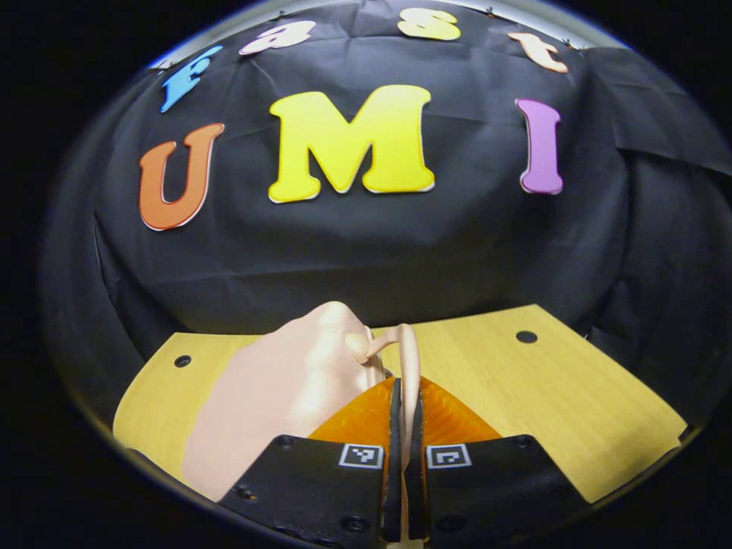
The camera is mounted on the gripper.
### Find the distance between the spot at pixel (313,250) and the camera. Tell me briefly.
522 mm.

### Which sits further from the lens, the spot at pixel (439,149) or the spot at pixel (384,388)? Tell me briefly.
The spot at pixel (439,149) is the more distant one.

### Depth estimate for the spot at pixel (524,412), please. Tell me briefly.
Around 274 mm.

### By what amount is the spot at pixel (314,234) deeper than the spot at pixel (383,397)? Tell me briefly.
Just about 399 mm.

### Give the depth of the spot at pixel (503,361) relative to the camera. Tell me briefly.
Estimated at 410 mm.

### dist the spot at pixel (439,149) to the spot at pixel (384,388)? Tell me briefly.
About 523 mm apart.

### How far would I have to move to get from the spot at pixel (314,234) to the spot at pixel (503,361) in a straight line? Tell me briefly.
Straight line: 499 mm.

